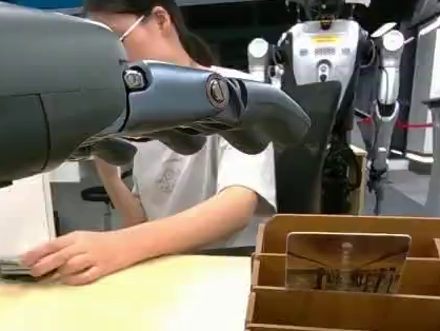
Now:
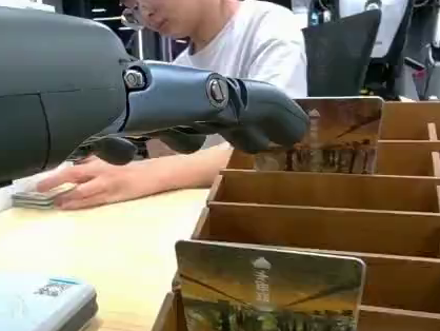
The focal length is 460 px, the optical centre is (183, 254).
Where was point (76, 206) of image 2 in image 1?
[65, 279]
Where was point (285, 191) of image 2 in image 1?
[316, 308]
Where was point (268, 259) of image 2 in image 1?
out of view
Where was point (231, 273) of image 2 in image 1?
out of view
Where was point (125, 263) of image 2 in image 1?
out of view
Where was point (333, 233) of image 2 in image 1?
out of view
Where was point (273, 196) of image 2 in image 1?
[304, 313]
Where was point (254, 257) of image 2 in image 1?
out of view
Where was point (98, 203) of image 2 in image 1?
[87, 276]
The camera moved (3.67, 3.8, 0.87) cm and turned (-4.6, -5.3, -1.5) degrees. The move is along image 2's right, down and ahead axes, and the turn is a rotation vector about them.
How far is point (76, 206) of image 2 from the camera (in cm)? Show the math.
Match in image 1: (65, 279)
Lens distortion: small
Without the rotation = (65, 279) rotated by (4.6, 5.3, 1.5) degrees = (109, 239)
Parallax in x = 109 - 76 = 33 px
Pixels from centre = 109 - 183 = -74 px
Depth = (focal length · move right - pixels from centre · move ahead) / parallax = (460 · 3.67 - (-74) · 0.87) / 33 = (1688.2 - (-64.38)) / 33 = 1752.58 / 33 = 53.1 cm
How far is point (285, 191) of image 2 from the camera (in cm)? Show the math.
Match in image 1: (316, 308)
Lens distortion: small
Without the rotation = (316, 308) rotated by (4.6, 5.3, 1.5) degrees = (361, 276)
Parallax in y = 276 - 191 = 85 px
Pixels from centre = 276 - 254 = 22 px
Depth = (focal length · move down - pixels from centre · move ahead) / parallax = (460 · 3.8 - 22 · 0.87) / 85 = (1748 - 19.14) / 85 = 1728.86 / 85 = 20.3 cm
